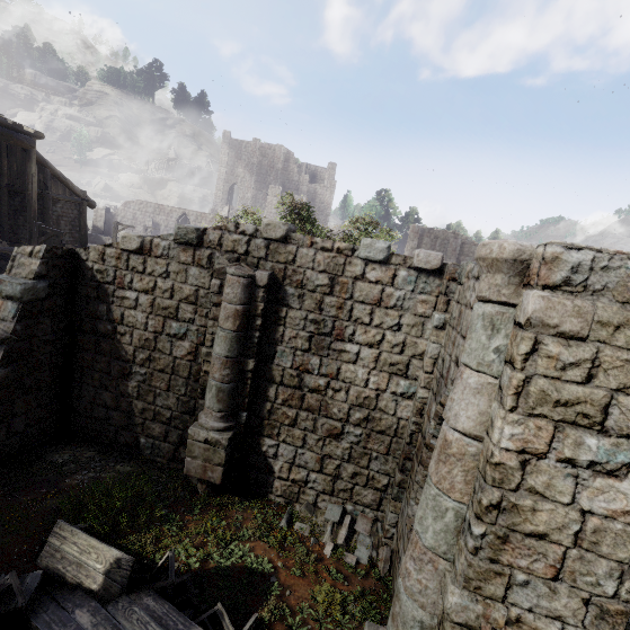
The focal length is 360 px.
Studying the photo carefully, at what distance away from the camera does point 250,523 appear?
8.24 metres

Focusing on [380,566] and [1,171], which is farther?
[1,171]

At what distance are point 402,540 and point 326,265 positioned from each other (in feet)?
19.2

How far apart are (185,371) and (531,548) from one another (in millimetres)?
8051

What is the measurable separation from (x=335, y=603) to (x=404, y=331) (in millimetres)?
5315

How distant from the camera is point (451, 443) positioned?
11.1ft

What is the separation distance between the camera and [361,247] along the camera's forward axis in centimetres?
781

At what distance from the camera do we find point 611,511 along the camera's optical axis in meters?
2.78

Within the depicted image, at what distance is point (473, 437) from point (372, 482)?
594 centimetres

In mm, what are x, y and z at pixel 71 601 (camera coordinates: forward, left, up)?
(5617, 3743, -4409)

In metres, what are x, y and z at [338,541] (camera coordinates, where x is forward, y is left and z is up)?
(7.95, -0.53, -5.01)

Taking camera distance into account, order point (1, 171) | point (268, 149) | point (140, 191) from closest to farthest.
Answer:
point (1, 171), point (268, 149), point (140, 191)

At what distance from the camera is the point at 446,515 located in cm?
339

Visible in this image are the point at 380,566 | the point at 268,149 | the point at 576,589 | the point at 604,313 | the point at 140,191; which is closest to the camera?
the point at 604,313

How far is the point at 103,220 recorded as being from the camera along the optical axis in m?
44.1

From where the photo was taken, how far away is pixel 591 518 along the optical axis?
2816mm

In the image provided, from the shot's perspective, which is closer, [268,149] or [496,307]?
[496,307]

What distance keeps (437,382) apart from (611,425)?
4353 mm

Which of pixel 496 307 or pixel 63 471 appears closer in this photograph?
pixel 496 307

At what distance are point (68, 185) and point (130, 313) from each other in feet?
57.8

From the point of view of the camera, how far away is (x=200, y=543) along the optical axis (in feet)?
24.3

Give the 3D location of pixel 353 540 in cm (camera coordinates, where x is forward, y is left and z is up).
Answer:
(809, -87, -507)

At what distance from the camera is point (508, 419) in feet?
9.36
